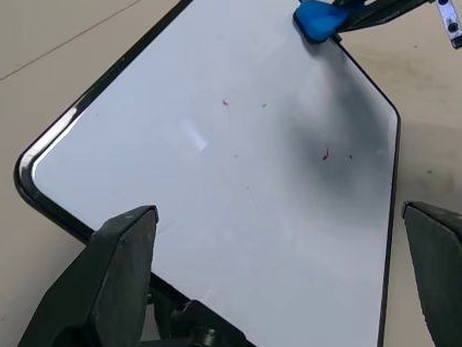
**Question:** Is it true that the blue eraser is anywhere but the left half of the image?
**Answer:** Yes.

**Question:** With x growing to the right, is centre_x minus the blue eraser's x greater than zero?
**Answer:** No.

